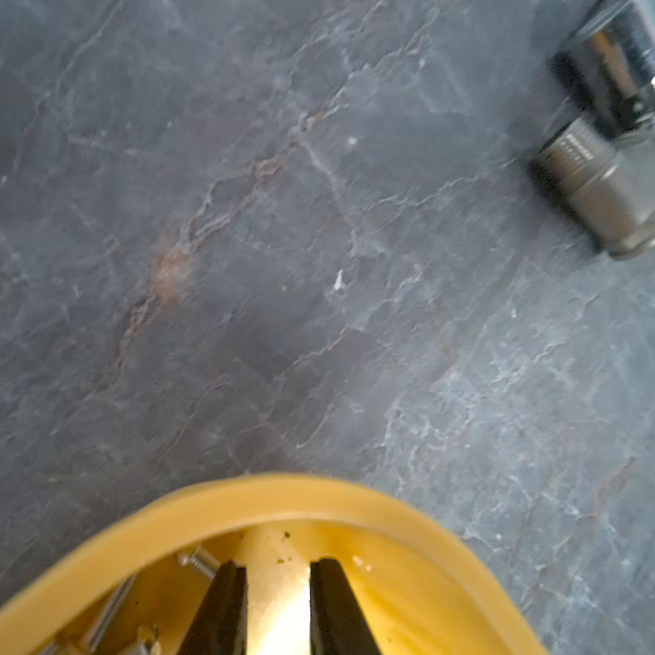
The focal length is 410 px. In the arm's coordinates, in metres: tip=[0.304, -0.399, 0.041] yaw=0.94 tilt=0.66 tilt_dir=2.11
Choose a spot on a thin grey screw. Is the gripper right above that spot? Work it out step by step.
Thin grey screw: at (146, 647)
Going straight down, the gripper lands at: (250, 560)
Gap right in the image ≈ -0.027 m
Gap up in the image ≈ -0.019 m
Image right, in the arm's axes = (cos(yaw), sin(yaw)) = (cos(0.94), sin(0.94)) = (0.590, 0.808)
Image up, in the arm's axes = (-sin(yaw), cos(yaw)) = (-0.808, 0.590)
Move = gap right * image right + gap up * image up = -0.027 * (0.590, 0.808) + (-0.019) * (-0.808, 0.590) = (-0.001, -0.033) m
Goal = tip + move = (0.304, -0.399) + (-0.001, -0.033) = (0.303, -0.432) m
Distance to move = sqrt((-0.001)^2 + (-0.033)^2) = 0.033 m
Lined up (within 0.02 m)? 0.033 >= 0.02, so no
